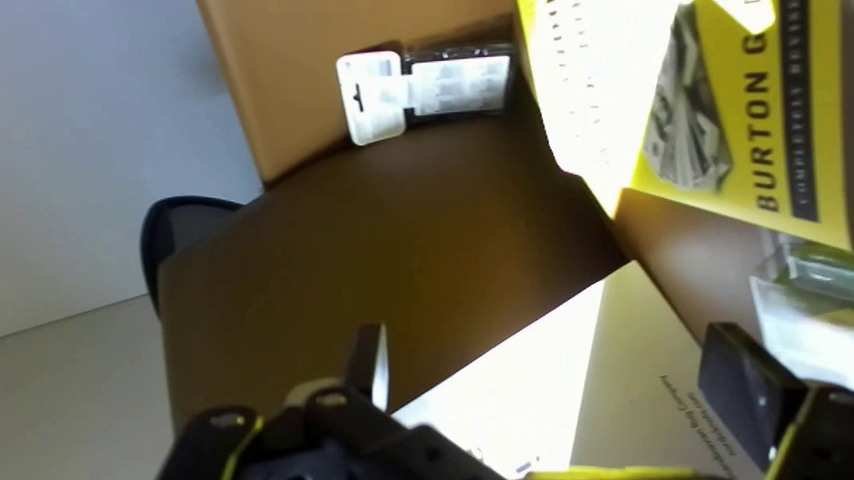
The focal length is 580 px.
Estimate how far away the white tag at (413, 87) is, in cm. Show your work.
Actual size: about 16.9 cm
Opposite edges: (342, 102), (510, 69)
Size in pixels = sqrt((510 - 342)^2 + (102 - 69)^2) = 171 px
Depth = focal length * actual size / size in pixels = 580 * 16.9 / 171 = 57.3 cm
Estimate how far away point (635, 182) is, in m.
0.302
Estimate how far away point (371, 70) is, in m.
0.554
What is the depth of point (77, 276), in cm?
239.0
